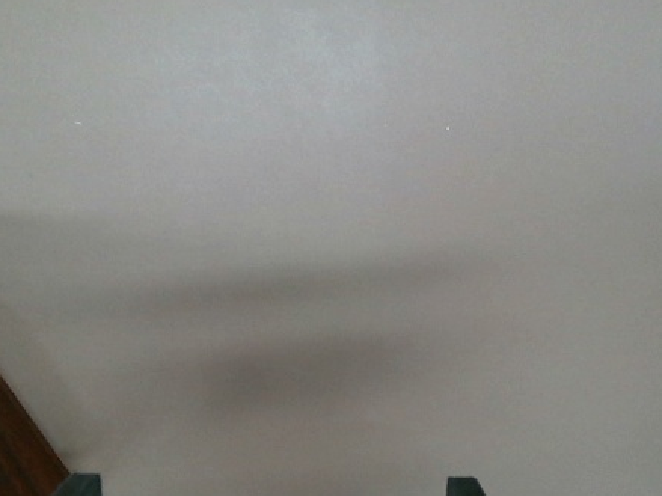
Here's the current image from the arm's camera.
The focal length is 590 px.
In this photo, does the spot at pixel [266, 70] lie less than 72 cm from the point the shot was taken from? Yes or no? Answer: yes
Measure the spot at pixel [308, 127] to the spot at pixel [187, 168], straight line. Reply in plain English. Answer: Estimated: 12 cm.
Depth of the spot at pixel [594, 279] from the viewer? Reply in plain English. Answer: That's 58 cm.
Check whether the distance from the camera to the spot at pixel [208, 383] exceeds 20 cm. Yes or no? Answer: yes
